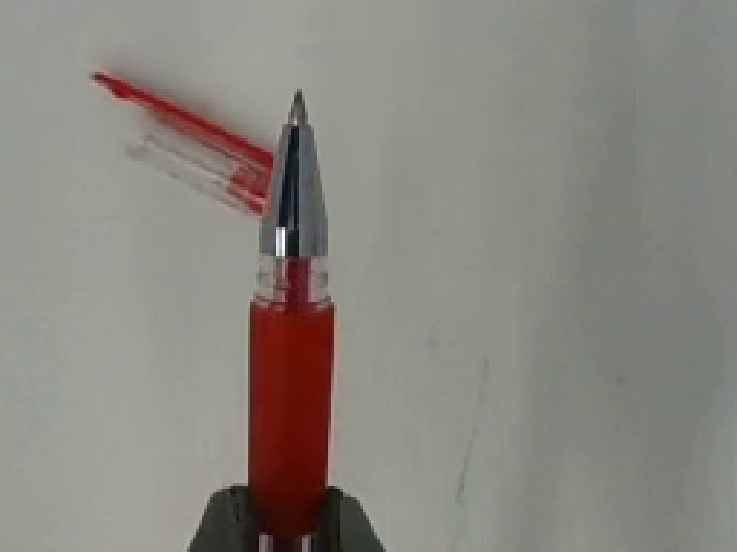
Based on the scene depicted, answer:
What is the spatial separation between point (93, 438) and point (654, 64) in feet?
0.454

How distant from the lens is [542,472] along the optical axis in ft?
0.731

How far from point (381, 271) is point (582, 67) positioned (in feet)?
0.180

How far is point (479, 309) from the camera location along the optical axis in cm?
22.5

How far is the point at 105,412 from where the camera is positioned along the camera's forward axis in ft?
0.795

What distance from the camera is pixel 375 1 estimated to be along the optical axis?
22.9cm

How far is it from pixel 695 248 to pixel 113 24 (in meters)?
0.127

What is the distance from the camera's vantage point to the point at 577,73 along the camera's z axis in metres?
0.221

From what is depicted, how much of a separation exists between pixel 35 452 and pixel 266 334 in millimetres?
132

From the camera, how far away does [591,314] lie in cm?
22.1

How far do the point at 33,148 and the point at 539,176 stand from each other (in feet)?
0.357

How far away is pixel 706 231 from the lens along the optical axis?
217 mm

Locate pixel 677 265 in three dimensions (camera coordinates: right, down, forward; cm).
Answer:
(5.8, -0.2, 21.8)

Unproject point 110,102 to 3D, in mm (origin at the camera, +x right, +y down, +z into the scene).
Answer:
(-55, -37, 241)

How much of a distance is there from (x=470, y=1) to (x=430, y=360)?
0.231 feet

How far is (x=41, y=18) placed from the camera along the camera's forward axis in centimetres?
24.5

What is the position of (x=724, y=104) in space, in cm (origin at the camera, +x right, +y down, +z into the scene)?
(6.6, -3.1, 21.6)

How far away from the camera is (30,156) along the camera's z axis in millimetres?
245
